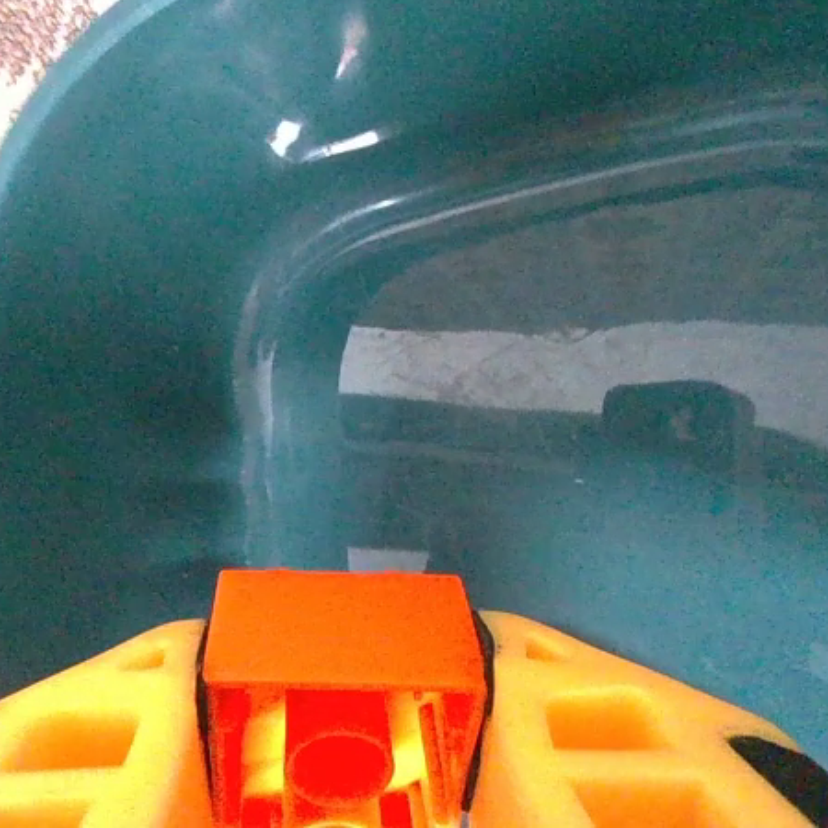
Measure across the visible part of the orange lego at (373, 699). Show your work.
Actual span ≈ 3.0 cm
Edges: (207, 699), (484, 699)
Apparent span = 484 − 207 = 277 px
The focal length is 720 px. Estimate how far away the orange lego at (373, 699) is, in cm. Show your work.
Depth = focal length × actual span ÷ apparent span = 720 × 3.0 ÷ 277 = 7.8 cm
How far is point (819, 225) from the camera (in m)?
0.11
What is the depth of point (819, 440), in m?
0.11
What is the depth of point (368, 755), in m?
0.08
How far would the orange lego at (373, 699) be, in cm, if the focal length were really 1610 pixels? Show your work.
Depth = focal length × actual span ÷ apparent span = 1610 × 3.0 ÷ 277 = 17.4 cm
